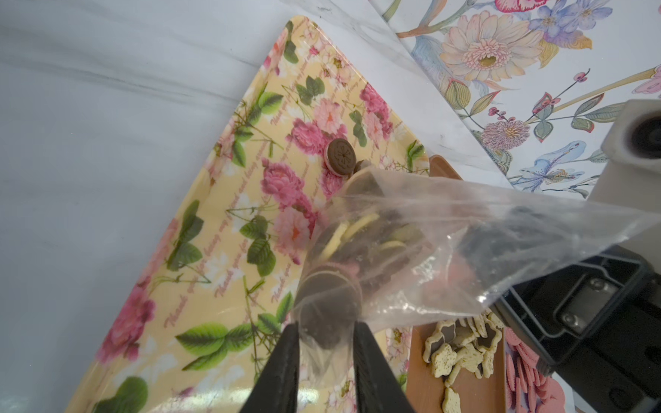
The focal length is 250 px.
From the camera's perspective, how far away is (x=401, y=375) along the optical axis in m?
0.220

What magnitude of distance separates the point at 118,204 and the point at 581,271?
23.4 cm

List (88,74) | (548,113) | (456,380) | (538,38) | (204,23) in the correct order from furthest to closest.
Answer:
(548,113) → (538,38) → (456,380) → (204,23) → (88,74)

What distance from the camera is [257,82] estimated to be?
0.170 metres

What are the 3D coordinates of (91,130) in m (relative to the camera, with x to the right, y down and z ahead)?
(-0.119, -0.036, 0.124)

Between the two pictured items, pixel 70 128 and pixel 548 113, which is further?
pixel 548 113

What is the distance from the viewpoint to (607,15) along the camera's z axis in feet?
1.009

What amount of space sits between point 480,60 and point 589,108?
0.687ft

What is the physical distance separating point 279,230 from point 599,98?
54.7 cm

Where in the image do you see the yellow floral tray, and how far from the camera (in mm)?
[205,248], 146 mm

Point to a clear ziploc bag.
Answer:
(459, 245)

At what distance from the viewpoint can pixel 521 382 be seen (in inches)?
15.03

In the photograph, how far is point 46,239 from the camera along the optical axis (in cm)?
10.9

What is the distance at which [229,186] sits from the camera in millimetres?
160

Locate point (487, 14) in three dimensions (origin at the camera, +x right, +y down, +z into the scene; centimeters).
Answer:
(21.3, -24.3, 33.2)

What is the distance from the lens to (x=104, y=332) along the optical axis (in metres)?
0.117

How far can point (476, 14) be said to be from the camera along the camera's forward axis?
1.102 ft

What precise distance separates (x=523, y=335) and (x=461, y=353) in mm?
158

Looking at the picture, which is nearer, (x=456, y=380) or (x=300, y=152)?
(x=300, y=152)
